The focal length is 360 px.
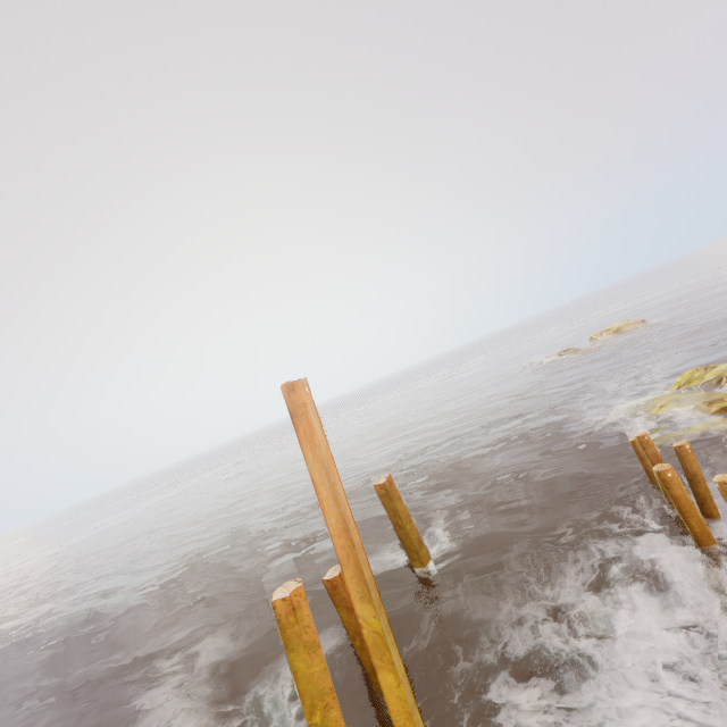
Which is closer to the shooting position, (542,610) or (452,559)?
(542,610)

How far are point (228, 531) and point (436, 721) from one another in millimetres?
21249

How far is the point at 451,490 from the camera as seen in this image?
15492 millimetres

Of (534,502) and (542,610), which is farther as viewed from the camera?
(534,502)

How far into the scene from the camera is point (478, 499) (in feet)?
44.5

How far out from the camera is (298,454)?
49656 millimetres

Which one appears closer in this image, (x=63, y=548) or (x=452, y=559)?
(x=452, y=559)

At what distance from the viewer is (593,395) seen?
20.7m

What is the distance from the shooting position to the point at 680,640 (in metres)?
5.71

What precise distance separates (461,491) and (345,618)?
1021 cm

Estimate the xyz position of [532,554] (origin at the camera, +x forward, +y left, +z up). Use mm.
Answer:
(9188, -4264, -4838)

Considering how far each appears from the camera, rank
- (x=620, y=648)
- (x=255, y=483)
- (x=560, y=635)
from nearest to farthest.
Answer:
(x=620, y=648) → (x=560, y=635) → (x=255, y=483)

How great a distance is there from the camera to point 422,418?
123 feet

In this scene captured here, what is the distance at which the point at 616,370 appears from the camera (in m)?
24.3

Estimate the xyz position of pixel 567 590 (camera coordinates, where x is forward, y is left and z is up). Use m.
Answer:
(7.62, -4.27, -4.75)

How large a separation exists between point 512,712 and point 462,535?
5865 millimetres

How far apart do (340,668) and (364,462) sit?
19808 millimetres

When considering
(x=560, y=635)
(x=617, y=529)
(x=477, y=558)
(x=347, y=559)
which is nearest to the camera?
(x=347, y=559)

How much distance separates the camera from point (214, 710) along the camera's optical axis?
27.3 ft

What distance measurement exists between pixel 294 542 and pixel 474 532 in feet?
30.1

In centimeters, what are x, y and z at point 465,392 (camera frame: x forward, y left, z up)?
(4369, -1222, -348)

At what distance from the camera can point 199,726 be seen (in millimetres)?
8023

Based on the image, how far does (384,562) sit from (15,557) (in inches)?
3851
